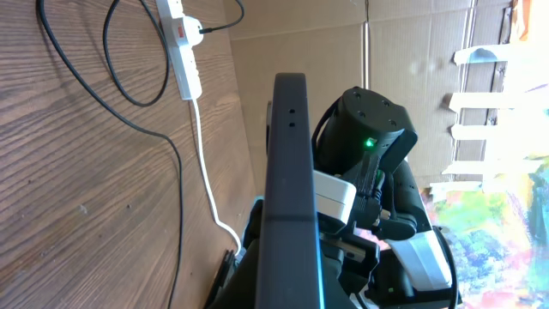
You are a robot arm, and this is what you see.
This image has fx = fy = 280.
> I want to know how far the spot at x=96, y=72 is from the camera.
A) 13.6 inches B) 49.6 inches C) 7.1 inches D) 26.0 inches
A
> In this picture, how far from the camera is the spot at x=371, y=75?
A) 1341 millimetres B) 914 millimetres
B
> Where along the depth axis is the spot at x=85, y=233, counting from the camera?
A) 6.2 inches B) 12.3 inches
B
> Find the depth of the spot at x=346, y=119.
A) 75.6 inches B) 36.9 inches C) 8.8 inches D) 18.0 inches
C
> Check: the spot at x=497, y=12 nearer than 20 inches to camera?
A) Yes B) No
B
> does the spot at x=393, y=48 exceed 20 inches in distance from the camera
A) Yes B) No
A
